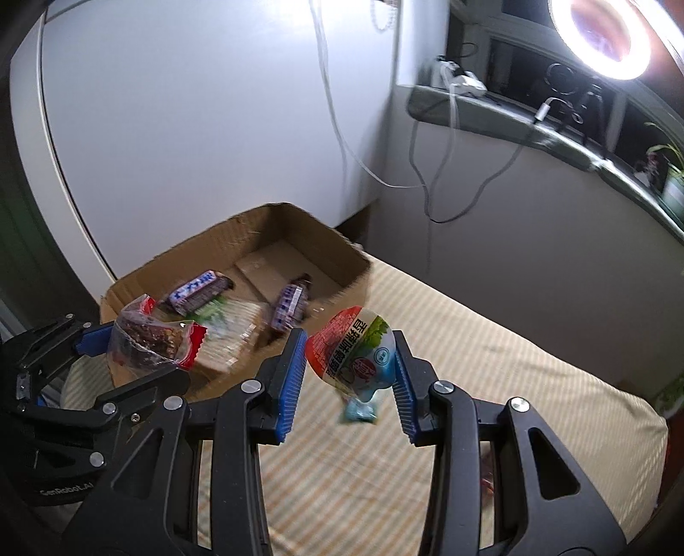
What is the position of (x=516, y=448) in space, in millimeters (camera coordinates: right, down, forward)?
(46, 47, 46)

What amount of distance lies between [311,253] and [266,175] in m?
0.16

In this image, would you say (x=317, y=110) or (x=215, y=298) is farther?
(x=317, y=110)

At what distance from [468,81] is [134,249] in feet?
2.24

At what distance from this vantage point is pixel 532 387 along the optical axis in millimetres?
207

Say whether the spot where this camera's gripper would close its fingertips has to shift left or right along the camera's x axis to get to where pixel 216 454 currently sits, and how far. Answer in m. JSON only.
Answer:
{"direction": "left", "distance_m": 0.033}

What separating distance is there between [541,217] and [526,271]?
13.9 cm

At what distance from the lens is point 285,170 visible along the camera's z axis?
1.327 feet

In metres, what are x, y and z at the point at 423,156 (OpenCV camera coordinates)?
(0.180, -0.259, 0.539)

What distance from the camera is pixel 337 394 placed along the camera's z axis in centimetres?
21.5

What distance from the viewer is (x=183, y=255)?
263mm

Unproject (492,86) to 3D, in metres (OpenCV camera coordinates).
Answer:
(0.695, -0.861, 0.862)

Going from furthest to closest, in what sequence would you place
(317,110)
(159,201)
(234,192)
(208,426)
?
(317,110) → (234,192) → (159,201) → (208,426)

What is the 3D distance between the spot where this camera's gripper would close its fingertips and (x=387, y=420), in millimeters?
120

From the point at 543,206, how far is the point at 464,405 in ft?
1.75

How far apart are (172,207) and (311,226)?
18.2 centimetres

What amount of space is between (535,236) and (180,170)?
64.4cm

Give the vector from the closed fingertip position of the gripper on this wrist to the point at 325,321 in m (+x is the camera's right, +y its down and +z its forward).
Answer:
(-0.017, 0.007, 0.092)

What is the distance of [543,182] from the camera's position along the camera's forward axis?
38.8 centimetres

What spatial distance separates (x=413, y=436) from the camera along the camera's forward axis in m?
0.07

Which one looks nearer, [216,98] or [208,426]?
[208,426]

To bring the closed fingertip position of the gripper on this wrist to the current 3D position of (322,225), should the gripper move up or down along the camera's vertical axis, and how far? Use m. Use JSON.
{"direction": "up", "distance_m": 0.086}

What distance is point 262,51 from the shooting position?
247 millimetres

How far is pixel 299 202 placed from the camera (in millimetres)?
469

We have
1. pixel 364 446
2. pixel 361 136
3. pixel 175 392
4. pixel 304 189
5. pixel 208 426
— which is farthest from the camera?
pixel 361 136

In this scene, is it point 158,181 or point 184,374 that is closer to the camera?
point 184,374

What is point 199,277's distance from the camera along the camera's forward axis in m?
0.23
